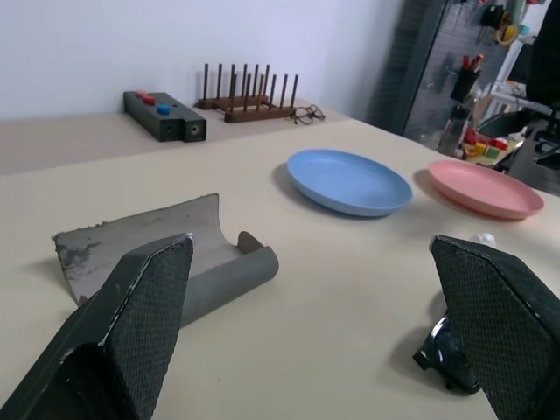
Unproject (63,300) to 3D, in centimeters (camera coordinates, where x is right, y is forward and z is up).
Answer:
(-16.2, 25.4, -6.5)

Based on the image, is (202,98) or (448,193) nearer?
(448,193)

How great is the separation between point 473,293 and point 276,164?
1.573ft

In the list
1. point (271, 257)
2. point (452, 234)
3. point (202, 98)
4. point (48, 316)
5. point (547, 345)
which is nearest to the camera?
point (547, 345)

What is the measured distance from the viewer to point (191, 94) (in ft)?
2.404

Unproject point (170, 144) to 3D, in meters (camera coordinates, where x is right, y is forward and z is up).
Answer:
(-0.176, 0.547, 0.110)

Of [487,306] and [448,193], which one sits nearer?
[487,306]

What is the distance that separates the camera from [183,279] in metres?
0.095

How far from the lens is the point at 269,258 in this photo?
30.7 centimetres

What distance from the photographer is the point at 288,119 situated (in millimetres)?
782

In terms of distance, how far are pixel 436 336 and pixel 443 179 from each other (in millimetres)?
421

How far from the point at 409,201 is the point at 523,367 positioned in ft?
1.396

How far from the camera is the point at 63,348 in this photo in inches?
2.21

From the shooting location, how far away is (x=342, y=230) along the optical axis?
408 millimetres

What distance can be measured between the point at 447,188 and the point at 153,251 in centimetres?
54.7

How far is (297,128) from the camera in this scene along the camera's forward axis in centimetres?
73.6

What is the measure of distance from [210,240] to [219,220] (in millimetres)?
25

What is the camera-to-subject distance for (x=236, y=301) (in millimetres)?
285

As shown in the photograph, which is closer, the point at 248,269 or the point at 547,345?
the point at 547,345

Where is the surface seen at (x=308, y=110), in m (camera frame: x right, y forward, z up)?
(0.070, 0.865, 0.260)

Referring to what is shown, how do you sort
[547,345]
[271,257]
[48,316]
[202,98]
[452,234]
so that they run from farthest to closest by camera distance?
[202,98] → [452,234] → [271,257] → [48,316] → [547,345]

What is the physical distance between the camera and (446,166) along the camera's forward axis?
25.31 inches

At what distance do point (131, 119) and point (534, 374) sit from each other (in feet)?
2.201
